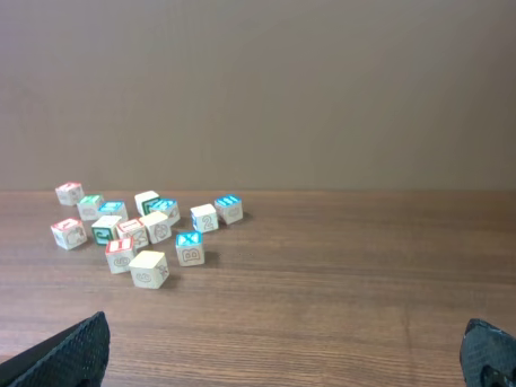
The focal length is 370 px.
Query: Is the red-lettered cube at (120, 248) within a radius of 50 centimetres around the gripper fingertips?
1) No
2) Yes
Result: 2) Yes
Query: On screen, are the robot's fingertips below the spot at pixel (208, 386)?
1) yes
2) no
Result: 2) no
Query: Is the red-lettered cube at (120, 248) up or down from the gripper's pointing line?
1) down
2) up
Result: 1) down
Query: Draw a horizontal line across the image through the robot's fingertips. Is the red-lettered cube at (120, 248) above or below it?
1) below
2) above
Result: 2) above
